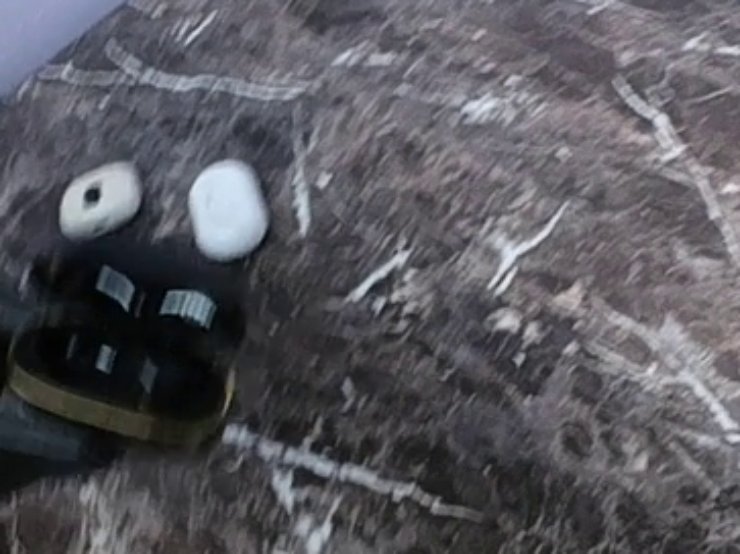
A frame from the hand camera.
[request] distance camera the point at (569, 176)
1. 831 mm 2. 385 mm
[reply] 2
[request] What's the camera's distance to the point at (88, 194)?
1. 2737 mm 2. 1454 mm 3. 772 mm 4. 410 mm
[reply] 4
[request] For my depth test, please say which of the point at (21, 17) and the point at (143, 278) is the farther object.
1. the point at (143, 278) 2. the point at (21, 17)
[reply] 2
